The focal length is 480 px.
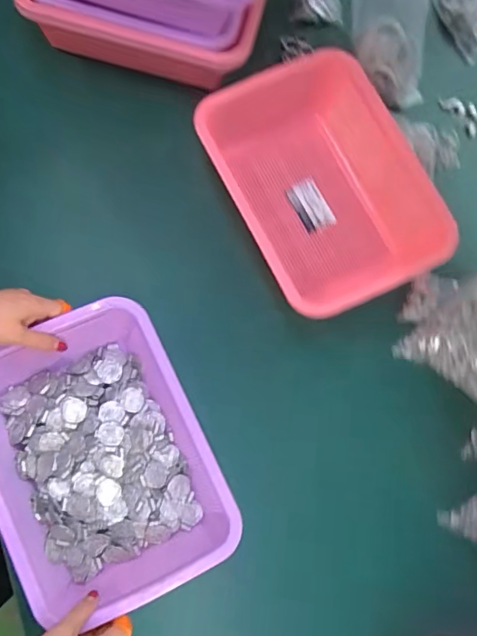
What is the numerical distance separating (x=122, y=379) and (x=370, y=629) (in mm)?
412

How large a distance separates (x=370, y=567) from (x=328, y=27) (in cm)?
76.5

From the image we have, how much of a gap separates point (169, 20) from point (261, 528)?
25.31 inches

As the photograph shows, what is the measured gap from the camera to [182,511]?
1.763 feet

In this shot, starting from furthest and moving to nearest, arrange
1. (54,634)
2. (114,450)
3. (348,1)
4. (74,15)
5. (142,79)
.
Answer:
(348,1) > (142,79) > (74,15) > (114,450) > (54,634)

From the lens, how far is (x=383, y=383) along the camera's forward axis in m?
0.655

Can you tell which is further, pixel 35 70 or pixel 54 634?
pixel 35 70

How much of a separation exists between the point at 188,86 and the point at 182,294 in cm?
29.2

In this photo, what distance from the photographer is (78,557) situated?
19.78 inches

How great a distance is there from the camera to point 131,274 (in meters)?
0.787

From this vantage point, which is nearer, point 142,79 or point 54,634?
point 54,634

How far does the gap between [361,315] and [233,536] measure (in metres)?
0.331

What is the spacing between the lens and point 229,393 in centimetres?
72.7

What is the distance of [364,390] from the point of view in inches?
25.96

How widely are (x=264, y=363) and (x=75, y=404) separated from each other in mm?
291

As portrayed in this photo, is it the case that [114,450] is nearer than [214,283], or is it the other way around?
[114,450]

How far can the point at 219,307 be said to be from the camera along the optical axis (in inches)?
29.44

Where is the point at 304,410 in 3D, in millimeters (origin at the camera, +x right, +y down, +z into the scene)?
(89, 132, 672)

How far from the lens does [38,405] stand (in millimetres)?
531

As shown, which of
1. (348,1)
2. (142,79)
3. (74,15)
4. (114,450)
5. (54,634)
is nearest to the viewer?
(54,634)

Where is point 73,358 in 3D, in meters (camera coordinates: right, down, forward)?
(-0.203, 0.052, 0.564)

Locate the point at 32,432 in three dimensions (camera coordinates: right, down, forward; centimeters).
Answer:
(-23.6, 13.3, 51.4)

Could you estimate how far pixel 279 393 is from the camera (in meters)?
0.691
